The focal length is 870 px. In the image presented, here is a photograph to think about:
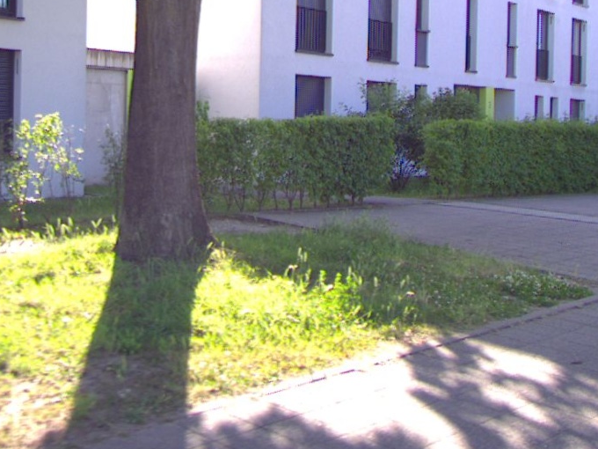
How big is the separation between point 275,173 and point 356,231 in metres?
3.32

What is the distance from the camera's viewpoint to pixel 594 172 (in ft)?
65.9

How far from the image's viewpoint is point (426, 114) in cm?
1817

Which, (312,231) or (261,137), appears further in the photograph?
(261,137)

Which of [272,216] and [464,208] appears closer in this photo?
[272,216]

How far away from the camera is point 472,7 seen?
2736 cm

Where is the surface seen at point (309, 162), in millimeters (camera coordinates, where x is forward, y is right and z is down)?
(13348, 135, -909)

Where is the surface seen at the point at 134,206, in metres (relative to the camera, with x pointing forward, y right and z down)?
(7.43, -1.41, -0.14)

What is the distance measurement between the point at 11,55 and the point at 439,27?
1434 cm

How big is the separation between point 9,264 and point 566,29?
28904 millimetres

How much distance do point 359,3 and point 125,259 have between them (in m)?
16.3

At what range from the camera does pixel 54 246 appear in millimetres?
7558

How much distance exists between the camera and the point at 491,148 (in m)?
16.9

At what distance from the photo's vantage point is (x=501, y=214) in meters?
13.1

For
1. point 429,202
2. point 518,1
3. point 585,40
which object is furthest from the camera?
point 585,40

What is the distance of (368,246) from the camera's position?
8.62m

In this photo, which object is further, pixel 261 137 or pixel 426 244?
pixel 261 137

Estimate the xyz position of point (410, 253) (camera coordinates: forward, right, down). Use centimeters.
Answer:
(869, 103, 25)

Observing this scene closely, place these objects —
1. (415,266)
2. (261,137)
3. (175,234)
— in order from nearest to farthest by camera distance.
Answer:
(175,234)
(415,266)
(261,137)

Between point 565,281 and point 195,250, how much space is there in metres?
3.22

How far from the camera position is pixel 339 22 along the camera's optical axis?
70.5 feet

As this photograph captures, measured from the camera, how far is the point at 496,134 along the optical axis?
17042mm

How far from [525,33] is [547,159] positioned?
40.6 feet
